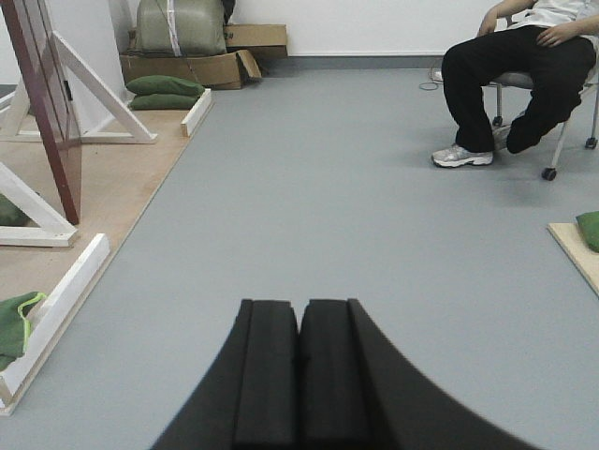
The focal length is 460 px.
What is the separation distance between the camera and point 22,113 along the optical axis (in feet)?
8.161

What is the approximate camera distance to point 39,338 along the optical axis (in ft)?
4.102

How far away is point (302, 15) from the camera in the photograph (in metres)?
3.648

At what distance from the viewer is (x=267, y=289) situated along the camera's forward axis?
149.5 centimetres

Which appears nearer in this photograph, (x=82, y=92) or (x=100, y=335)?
(x=100, y=335)

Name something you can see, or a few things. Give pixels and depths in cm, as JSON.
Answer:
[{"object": "seated person", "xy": [524, 76], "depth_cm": 207.3}]

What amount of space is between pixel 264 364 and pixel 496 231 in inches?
72.00

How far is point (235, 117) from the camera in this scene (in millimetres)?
2888

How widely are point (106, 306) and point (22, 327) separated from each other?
0.938 feet

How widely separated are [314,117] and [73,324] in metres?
1.910

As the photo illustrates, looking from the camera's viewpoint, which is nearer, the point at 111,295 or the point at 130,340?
the point at 130,340

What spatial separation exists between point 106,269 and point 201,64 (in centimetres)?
209.3

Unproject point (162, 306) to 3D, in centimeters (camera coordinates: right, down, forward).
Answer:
(-41.9, 29.6, 143.1)

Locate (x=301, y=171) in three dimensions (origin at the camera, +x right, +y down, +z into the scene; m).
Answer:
(0.014, -0.186, 2.237)

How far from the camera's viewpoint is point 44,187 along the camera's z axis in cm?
210.8

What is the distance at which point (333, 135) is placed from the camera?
8.585ft

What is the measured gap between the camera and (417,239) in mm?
1727

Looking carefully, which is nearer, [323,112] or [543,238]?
[543,238]
